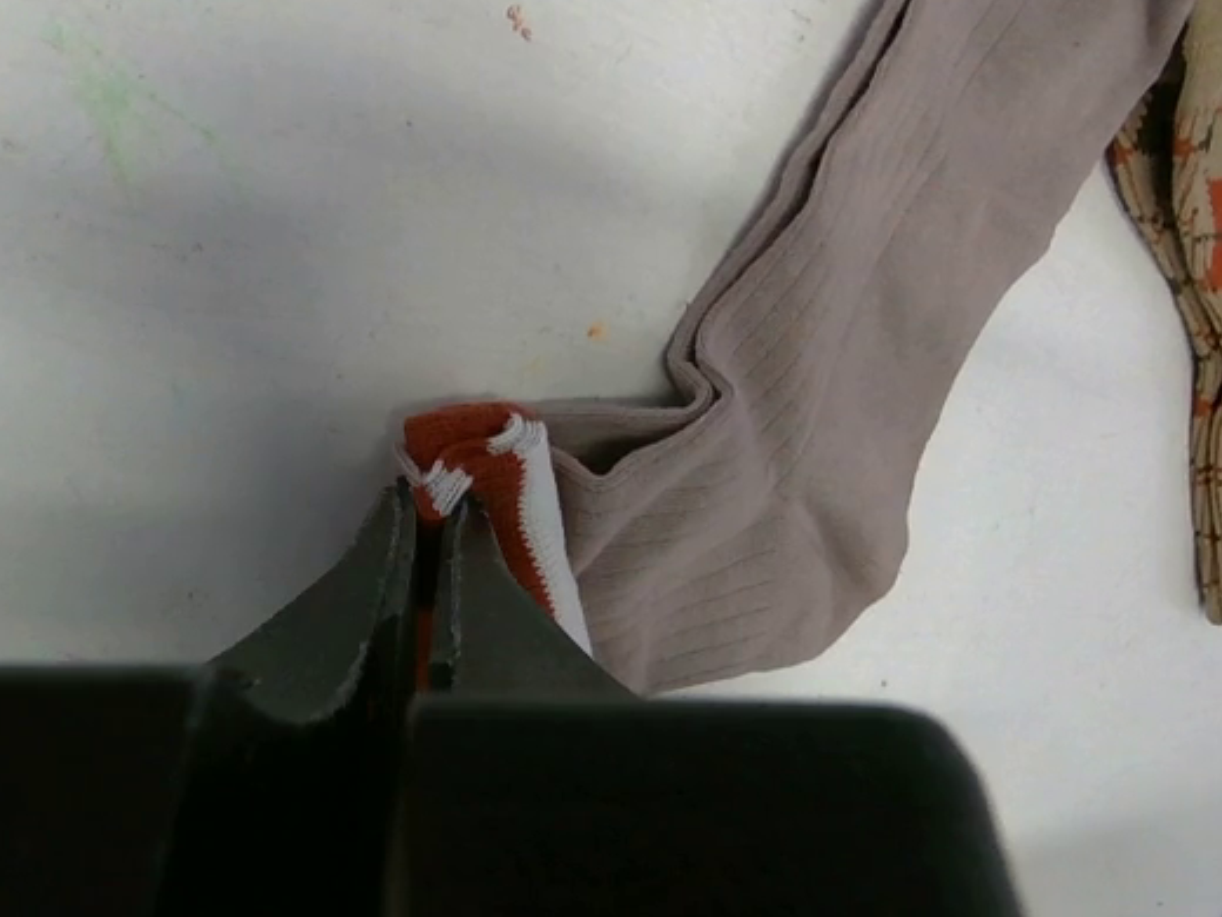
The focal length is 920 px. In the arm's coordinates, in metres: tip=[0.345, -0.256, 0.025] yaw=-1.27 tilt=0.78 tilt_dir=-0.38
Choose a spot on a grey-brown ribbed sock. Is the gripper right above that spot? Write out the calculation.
Grey-brown ribbed sock: pixel (743, 527)
Spot straight below the gripper: (400, 484)
Offset right in the picture ≈ 0.080 m
Offset up in the picture ≈ -0.025 m
Picture right, in the arm's axes = (cos(yaw), sin(yaw)) = (cos(-1.27), sin(-1.27)) = (0.296, -0.955)
Picture up, in the arm's axes = (-sin(yaw), cos(yaw)) = (0.955, 0.296)
Move = offset right × picture right + offset up × picture up = 0.080 × (0.296, -0.955) + (-0.025) × (0.955, 0.296) = (0.000, -0.084) m
Goal = tip + move = (0.345, -0.256) + (0.000, -0.084) = (0.345, -0.340) m
Length of the move = √(0.000² + (-0.084)²) = 0.084 m
Lined up (within 0.02 m)? 0.084 ≥ 0.02, so no
